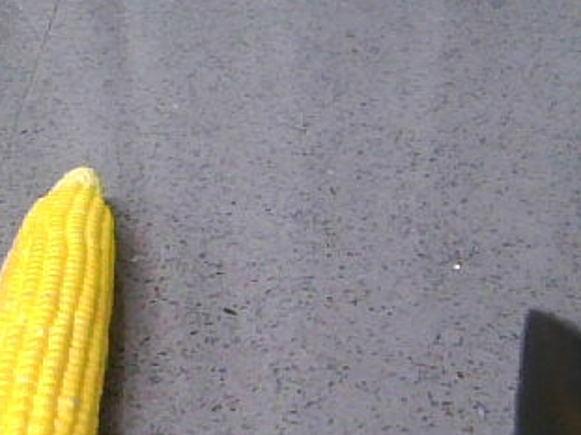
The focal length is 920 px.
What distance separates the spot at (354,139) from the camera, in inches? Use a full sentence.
The range from the camera to the spot at (354,139) is 20.0 in.
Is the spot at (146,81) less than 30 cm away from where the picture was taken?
No.
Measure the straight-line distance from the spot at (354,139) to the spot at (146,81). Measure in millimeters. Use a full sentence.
The distance from the spot at (354,139) to the spot at (146,81) is 140 mm.
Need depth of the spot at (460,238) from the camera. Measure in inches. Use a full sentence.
Looking through the camera, the spot at (460,238) is about 17.4 in away.
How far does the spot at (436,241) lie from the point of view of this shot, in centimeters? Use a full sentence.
The spot at (436,241) is at a depth of 44.1 cm.
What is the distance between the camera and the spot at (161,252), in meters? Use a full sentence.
From the viewpoint of this photo, the spot at (161,252) is 0.435 m away.
